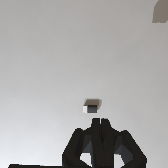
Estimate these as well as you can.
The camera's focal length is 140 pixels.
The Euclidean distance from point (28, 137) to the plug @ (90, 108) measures 148 millimeters.
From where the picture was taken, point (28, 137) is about 298 millimeters away.
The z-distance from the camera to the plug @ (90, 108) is 261 millimeters.
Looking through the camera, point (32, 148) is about 304 millimeters away.
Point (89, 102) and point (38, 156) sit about 171 millimeters from each other.
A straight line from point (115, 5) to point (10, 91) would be 243 millimeters long.
